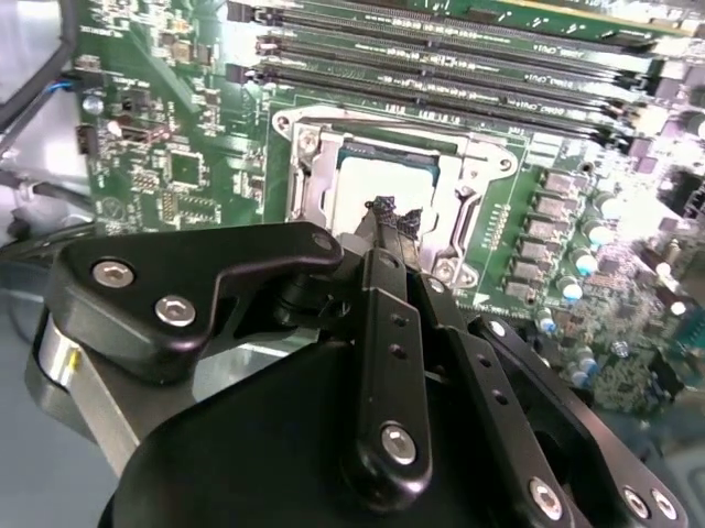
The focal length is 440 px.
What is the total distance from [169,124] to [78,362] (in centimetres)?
14.9

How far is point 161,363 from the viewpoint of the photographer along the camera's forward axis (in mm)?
68

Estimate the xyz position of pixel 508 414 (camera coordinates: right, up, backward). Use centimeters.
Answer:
(2.9, -2.8, -7.9)

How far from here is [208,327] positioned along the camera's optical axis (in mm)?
73

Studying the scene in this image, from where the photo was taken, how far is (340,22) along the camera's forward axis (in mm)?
160

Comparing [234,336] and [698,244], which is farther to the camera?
[698,244]

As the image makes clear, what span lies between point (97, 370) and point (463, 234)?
0.510 feet

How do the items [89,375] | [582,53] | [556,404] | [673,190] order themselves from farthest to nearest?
[673,190], [582,53], [556,404], [89,375]

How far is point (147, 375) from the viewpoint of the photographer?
0.070 meters

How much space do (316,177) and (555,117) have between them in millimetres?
97

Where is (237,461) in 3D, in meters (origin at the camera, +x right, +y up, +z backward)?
(-0.015, -0.027, -0.058)

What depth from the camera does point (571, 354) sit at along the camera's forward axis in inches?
8.59

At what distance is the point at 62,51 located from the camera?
16.8 centimetres

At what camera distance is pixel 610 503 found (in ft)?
0.246

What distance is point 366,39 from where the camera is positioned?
162mm

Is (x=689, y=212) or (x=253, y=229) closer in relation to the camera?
(x=253, y=229)

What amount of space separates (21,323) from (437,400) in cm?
23.3

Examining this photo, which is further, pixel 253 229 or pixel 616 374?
pixel 616 374

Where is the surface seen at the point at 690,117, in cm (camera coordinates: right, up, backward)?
(12.7, 5.4, -16.1)

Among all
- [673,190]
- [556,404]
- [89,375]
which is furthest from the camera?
[673,190]

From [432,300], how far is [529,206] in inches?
3.74

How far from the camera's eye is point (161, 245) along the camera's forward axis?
0.083 meters

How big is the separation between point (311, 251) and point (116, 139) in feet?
0.476
